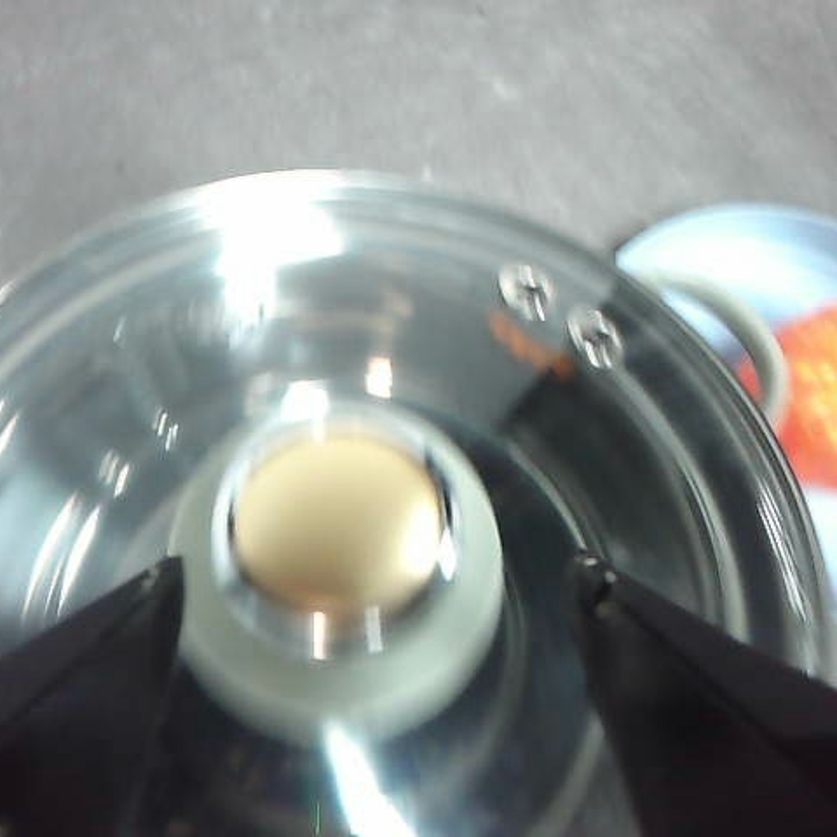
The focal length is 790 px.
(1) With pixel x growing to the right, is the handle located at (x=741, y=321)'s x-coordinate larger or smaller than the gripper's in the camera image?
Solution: larger
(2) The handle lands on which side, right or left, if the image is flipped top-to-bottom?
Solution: right
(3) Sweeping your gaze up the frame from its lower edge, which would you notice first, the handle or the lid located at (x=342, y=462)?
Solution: the lid
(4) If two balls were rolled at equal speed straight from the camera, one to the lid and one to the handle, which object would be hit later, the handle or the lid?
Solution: the handle
